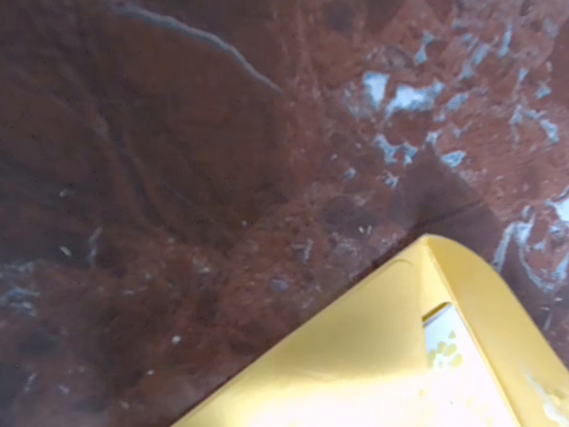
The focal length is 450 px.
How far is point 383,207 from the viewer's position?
10.8cm

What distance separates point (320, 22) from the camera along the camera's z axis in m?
0.100

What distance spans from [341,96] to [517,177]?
5.2 centimetres

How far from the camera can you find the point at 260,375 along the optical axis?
107mm

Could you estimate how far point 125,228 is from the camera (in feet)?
0.326

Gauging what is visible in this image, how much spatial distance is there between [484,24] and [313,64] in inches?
1.66

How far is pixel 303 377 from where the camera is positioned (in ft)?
0.354

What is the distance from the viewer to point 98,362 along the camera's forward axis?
10.2cm

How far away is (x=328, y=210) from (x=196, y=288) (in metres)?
0.033

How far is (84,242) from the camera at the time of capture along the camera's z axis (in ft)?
0.323

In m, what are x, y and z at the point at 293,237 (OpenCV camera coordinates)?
(0.003, 0.006, 0.105)

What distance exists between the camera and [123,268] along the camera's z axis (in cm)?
10.0

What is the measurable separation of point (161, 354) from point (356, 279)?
1.84 inches

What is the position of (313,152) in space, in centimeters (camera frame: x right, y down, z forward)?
(0.7, -1.2, 10.3)

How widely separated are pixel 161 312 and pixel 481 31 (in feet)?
0.308

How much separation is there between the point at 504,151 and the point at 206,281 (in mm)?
79

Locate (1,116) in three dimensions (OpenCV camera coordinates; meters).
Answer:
(-0.048, -0.015, 0.094)

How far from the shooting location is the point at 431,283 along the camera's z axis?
0.355ft
